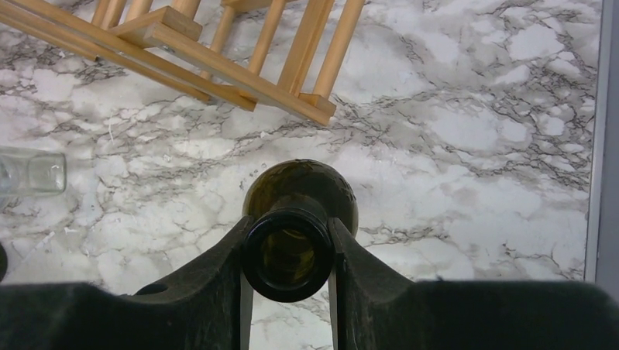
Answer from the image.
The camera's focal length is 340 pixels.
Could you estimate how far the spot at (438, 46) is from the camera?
~39.1 centimeters
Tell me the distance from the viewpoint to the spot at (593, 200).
~38.0 centimeters
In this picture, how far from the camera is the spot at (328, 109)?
~23.8 centimeters
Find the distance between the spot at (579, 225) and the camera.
~37.7 centimeters
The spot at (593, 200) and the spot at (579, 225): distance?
~3.5 centimeters
